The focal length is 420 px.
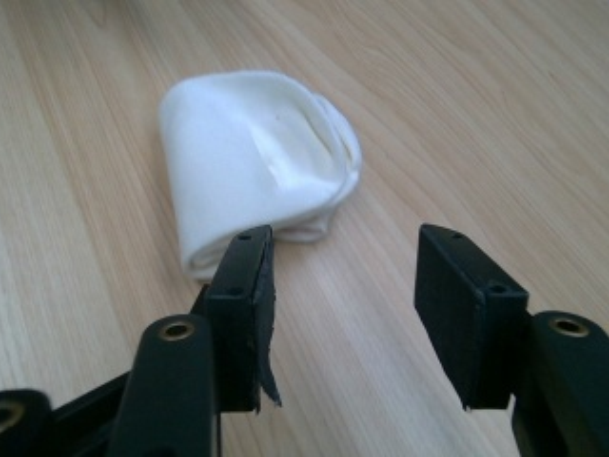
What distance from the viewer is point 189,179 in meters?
0.161

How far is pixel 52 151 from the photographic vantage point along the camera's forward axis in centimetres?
18.1

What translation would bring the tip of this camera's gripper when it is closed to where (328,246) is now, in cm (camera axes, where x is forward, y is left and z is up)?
(7.5, 0.0, -0.2)

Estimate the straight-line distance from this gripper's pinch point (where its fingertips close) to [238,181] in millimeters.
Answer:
64

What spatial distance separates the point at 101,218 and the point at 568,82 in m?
0.334

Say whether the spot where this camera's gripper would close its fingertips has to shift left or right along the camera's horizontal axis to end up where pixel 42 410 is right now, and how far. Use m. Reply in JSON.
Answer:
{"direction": "left", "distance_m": 0.047}

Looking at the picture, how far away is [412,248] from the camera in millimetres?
197

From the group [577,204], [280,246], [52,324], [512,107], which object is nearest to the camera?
[52,324]

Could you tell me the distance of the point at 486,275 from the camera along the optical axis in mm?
74

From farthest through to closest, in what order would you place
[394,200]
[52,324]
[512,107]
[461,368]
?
[512,107], [394,200], [52,324], [461,368]

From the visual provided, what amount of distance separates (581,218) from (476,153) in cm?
7.0

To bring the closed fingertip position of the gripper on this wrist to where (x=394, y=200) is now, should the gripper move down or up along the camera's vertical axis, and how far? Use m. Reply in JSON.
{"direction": "up", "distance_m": 0.021}

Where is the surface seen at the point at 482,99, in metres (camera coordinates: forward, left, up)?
(0.273, -0.119, 0.086)

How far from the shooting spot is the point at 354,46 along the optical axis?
272 millimetres

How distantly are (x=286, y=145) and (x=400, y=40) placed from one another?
0.169m

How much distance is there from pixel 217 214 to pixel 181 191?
2.0 cm

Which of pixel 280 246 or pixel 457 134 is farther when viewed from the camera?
pixel 457 134

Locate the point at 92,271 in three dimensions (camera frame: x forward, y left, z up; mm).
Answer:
(158, 81, -16)

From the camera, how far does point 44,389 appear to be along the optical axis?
0.444 feet

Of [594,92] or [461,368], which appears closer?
[461,368]

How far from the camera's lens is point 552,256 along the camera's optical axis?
0.707 ft

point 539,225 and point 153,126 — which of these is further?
point 539,225

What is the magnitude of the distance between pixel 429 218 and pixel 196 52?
158 millimetres

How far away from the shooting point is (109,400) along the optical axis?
6.5 cm

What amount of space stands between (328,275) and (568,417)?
0.129m

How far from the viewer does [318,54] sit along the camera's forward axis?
25.9 centimetres

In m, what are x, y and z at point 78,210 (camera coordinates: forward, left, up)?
(0.169, 0.092, 0.007)
